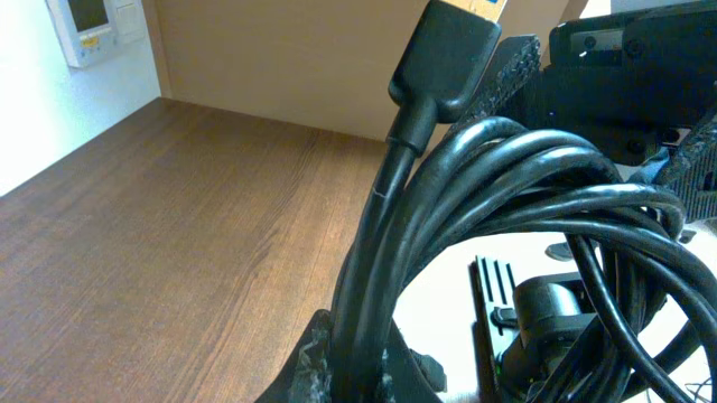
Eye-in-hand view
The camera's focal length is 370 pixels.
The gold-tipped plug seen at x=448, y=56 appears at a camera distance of 0.071 m.
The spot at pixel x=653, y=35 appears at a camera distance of 0.147 m.
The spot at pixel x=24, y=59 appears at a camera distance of 0.552 m.
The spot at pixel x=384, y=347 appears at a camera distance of 0.075 m.
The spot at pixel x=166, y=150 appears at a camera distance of 0.723 m.
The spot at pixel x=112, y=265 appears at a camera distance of 0.490 m.
